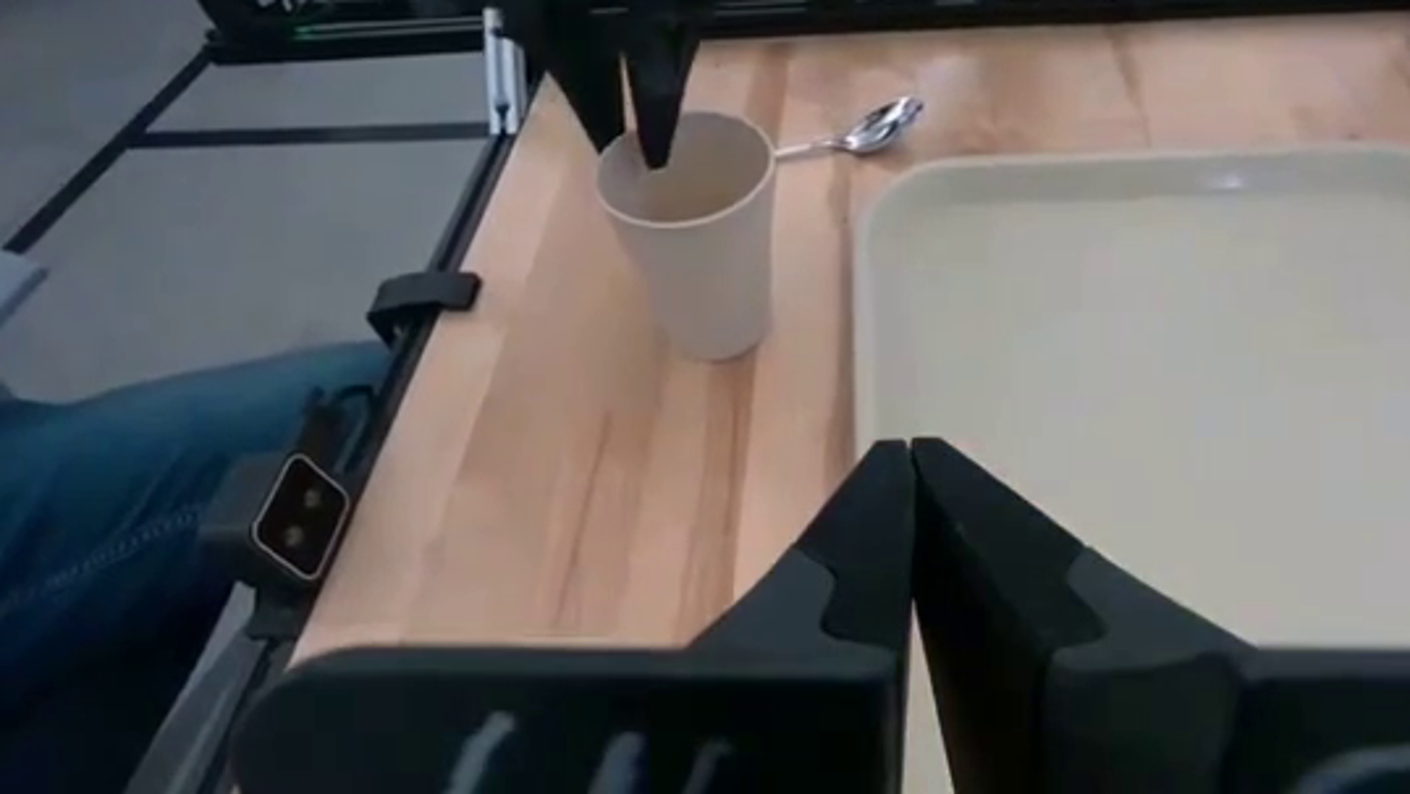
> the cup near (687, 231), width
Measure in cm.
6.8 cm
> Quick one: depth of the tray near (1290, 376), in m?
0.397 m
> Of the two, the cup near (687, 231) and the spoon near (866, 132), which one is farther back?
the spoon
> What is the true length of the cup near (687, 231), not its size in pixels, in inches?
4.5 in
